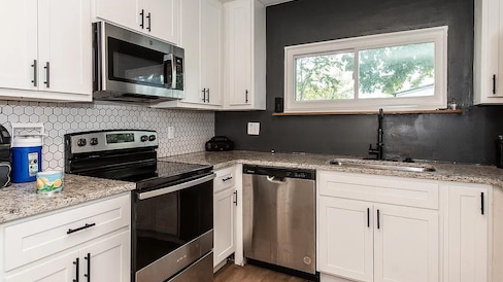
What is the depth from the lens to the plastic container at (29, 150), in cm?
162.2
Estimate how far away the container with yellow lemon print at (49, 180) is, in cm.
140.8
